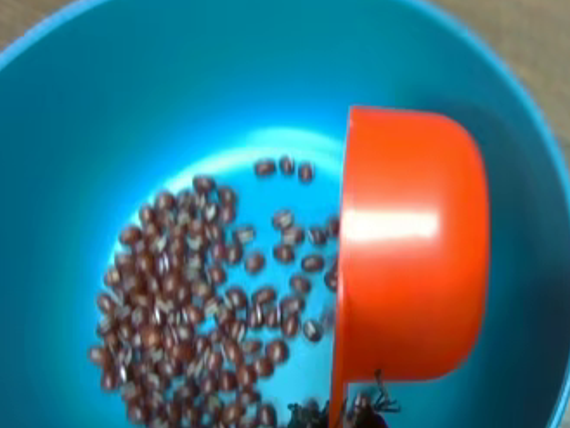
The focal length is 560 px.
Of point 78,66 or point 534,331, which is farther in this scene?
point 78,66

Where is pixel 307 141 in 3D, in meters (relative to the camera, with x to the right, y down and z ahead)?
(0.009, -0.026, 0.201)

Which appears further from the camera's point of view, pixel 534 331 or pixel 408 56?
pixel 408 56

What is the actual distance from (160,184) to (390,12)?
3.97 inches

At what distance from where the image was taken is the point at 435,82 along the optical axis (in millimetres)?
156

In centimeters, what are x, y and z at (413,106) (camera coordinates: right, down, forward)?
(3.9, -3.2, 16.8)

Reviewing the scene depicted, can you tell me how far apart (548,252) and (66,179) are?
0.491ft

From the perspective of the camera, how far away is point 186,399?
18.3 centimetres

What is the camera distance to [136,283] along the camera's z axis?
197mm

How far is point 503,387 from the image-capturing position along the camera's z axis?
0.136m

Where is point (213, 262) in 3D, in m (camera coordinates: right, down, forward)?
(-0.024, 0.017, 0.198)

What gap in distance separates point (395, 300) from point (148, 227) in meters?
0.123

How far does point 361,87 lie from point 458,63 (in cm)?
3.8

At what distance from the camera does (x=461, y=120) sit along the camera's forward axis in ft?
0.508

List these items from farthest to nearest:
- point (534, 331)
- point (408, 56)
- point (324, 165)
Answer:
point (324, 165), point (408, 56), point (534, 331)

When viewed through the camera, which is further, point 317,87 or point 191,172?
point 191,172

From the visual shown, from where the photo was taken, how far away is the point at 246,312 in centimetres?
19.2

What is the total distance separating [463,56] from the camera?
0.143m

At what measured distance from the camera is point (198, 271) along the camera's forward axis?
19.7 cm

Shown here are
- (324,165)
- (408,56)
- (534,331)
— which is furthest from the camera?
(324,165)

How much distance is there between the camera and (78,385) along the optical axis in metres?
0.182

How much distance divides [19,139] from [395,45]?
11.3 centimetres

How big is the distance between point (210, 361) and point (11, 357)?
0.058 meters
